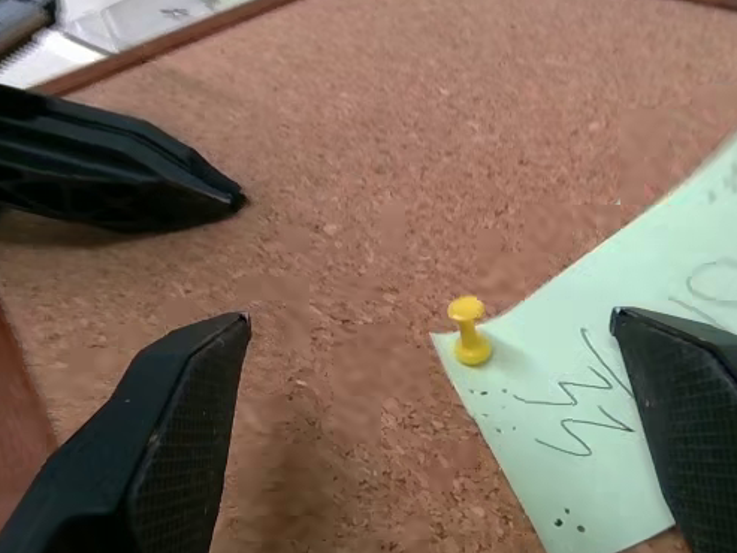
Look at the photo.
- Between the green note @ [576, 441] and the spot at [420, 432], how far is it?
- approx. 2.7 centimetres
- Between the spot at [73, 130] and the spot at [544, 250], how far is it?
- approx. 12.1 centimetres
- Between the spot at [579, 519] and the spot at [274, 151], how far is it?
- approx. 13.7 centimetres
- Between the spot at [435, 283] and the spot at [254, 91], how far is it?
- approx. 12.3 centimetres
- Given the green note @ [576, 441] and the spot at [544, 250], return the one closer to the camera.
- the green note @ [576, 441]
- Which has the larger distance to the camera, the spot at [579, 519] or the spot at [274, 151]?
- the spot at [274, 151]
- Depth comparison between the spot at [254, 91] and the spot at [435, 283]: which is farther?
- the spot at [254, 91]
